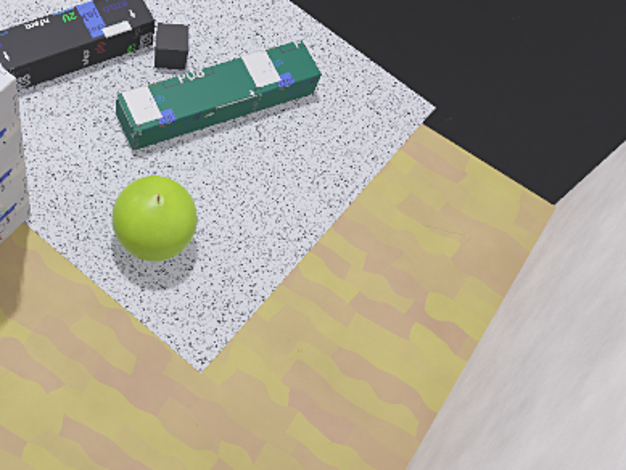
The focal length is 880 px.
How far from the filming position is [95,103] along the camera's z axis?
2.766 feet

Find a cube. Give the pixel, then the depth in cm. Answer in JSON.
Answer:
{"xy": [171, 45], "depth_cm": 85.5}

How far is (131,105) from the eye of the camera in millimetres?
812

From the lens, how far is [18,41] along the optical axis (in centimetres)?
80.6

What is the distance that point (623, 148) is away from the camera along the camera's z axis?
0.81 meters

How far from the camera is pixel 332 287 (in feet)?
2.70
